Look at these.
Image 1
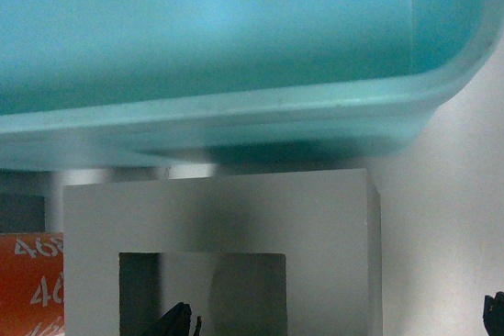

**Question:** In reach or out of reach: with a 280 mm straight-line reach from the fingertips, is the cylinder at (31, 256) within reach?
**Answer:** Yes.

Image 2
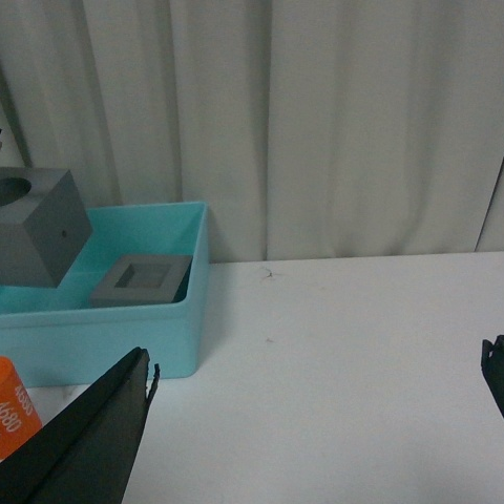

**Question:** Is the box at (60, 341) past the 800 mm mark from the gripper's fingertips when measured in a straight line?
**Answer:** No.

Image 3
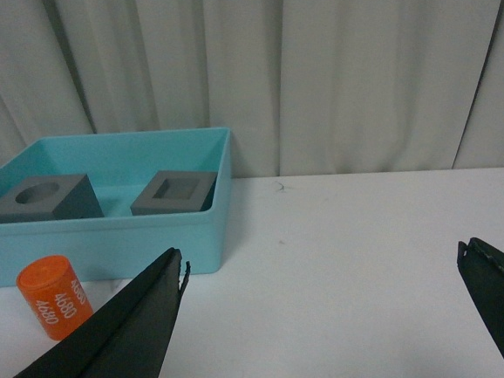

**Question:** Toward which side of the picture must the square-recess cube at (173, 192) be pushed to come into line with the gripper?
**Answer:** Right.

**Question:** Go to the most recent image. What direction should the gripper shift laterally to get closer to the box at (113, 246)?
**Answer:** Left.

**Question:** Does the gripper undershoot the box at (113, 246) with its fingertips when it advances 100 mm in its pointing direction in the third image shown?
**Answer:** Yes.

